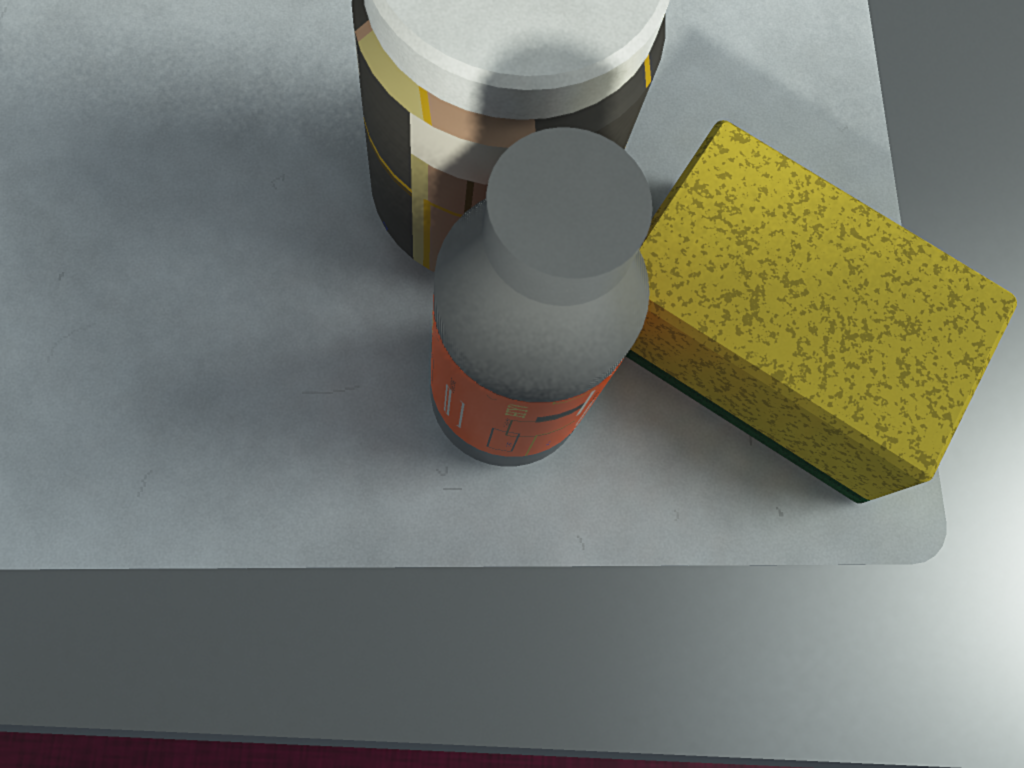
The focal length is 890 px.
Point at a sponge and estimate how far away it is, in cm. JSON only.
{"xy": [813, 318], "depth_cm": 25.0}
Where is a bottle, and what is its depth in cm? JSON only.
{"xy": [538, 295], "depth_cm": 16.5}
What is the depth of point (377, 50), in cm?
20.5
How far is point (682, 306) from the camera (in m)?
0.247
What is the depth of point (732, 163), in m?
0.262
